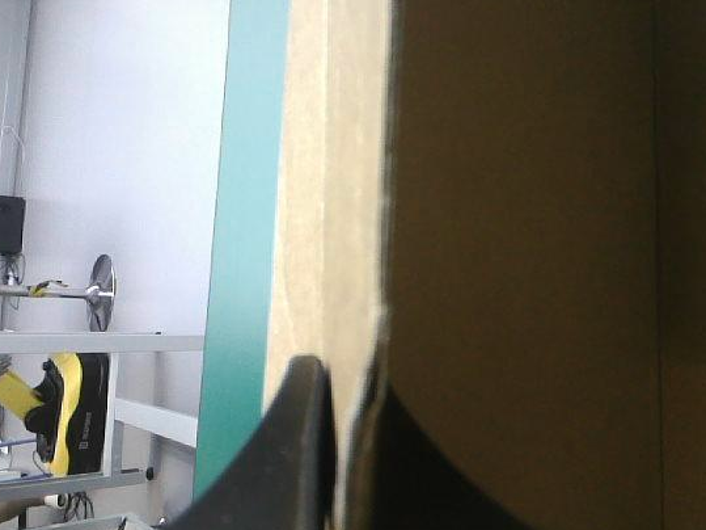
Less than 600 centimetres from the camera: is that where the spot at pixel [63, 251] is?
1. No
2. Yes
2
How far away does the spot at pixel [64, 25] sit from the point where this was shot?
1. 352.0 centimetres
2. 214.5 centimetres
1
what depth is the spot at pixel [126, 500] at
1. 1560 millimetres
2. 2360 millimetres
2
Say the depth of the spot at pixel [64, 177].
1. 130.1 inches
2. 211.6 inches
1
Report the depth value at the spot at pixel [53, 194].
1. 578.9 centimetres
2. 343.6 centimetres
2
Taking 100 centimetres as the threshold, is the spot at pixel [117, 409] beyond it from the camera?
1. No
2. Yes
2
